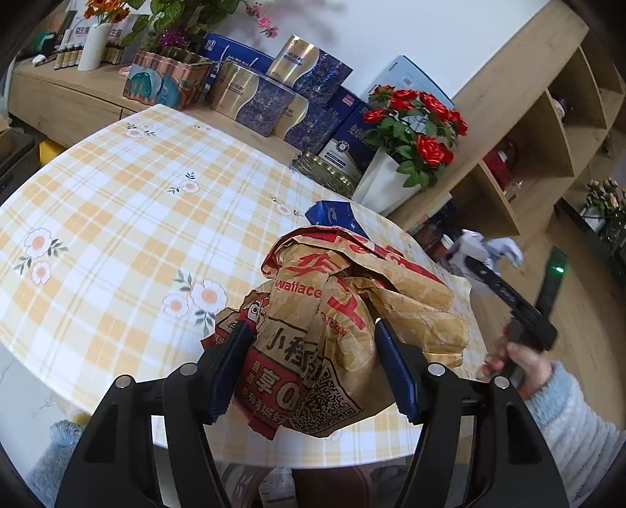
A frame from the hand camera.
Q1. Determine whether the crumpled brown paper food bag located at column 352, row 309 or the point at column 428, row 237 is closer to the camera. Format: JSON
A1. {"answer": "crumpled brown paper food bag located at column 352, row 309"}

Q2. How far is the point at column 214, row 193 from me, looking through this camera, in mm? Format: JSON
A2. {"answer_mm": 332}

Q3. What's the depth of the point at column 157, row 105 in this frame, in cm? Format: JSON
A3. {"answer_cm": 38.7}

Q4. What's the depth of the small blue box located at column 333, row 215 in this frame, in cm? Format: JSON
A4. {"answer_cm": 44.3}

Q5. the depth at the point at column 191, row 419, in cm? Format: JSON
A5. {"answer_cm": 5.0}

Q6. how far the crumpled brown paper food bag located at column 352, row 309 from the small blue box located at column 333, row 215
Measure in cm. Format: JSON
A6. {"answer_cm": 35.7}

